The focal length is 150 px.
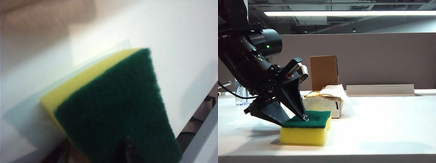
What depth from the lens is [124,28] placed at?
0.396 ft

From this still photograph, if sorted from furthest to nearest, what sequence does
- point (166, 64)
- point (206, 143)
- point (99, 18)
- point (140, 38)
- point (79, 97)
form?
point (206, 143) > point (166, 64) > point (140, 38) > point (99, 18) > point (79, 97)

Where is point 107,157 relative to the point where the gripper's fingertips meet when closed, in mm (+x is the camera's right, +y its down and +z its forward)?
(6, 10, 3)

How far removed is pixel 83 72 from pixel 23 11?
0.047m

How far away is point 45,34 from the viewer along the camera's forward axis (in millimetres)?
89

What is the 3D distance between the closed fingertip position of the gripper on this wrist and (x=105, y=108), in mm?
22

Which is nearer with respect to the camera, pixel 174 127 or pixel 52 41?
pixel 52 41

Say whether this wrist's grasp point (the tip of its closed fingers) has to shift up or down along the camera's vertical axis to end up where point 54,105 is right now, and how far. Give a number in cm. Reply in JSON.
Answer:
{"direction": "up", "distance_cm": 2.5}

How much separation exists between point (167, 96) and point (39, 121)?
4.79 inches

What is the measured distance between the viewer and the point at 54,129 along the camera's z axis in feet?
0.320

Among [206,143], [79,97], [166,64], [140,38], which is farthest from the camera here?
[206,143]

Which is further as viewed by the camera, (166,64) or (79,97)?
(166,64)

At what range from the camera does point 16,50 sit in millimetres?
82

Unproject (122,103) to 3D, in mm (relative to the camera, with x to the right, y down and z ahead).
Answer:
(7, 14, 104)

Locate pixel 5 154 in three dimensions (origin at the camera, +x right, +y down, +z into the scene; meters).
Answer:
(-0.058, 0.039, 0.083)

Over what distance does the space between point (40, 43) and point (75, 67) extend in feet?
0.083

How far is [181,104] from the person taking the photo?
17.7 centimetres

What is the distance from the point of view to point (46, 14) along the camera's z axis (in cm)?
8.9

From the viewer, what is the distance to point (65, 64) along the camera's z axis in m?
0.097

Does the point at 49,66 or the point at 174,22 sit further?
the point at 174,22

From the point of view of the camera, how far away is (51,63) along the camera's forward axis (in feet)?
0.304

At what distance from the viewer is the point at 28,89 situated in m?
0.087

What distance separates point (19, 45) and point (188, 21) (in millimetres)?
166

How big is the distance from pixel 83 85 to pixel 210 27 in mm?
192

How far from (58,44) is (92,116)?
4.8cm

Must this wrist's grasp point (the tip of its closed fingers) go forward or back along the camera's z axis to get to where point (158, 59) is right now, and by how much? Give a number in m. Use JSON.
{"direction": "forward", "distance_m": 0.052}

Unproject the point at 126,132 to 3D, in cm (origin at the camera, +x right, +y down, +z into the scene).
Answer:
(1.0, 3.5, 10.6)
